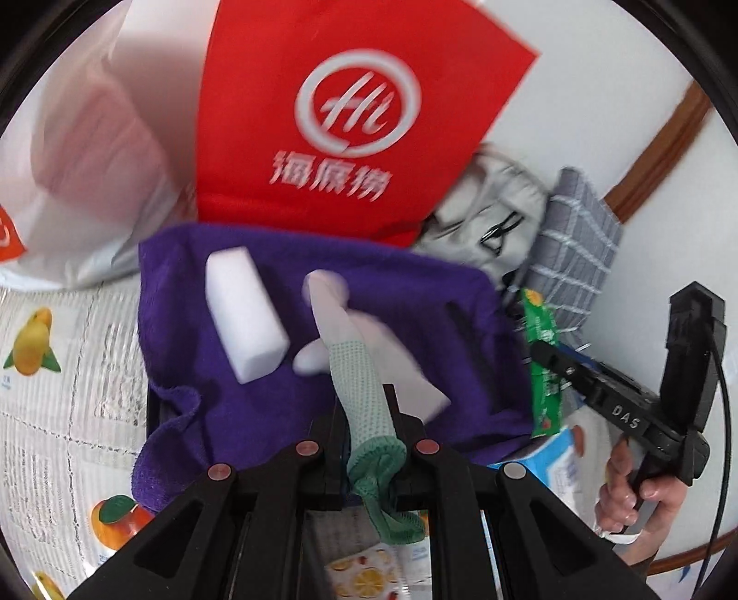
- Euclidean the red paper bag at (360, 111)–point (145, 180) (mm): 170
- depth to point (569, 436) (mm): 215
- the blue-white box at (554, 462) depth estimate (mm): 190
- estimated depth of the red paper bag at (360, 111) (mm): 159
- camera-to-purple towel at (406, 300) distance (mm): 290
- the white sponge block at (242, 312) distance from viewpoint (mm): 161
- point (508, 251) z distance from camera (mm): 308
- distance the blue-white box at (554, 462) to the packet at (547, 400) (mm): 69
